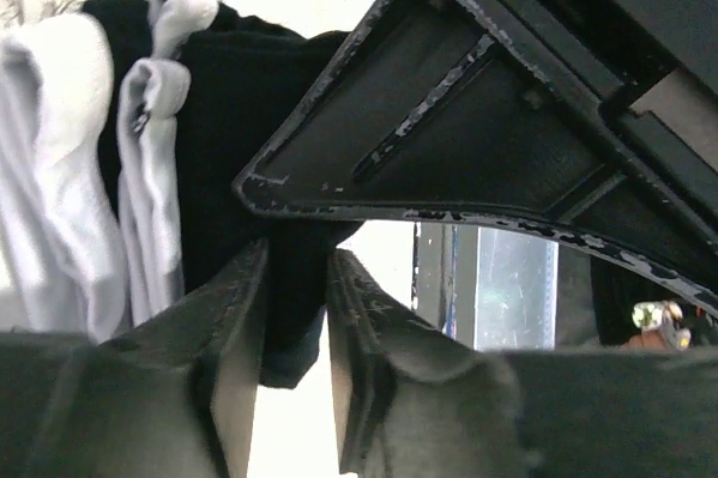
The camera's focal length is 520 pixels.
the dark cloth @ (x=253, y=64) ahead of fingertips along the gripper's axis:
3.0 centimeters
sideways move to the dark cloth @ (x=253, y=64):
Left: 1.1 centimeters
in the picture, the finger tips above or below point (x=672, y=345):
Above
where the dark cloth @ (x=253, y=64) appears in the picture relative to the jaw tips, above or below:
Above
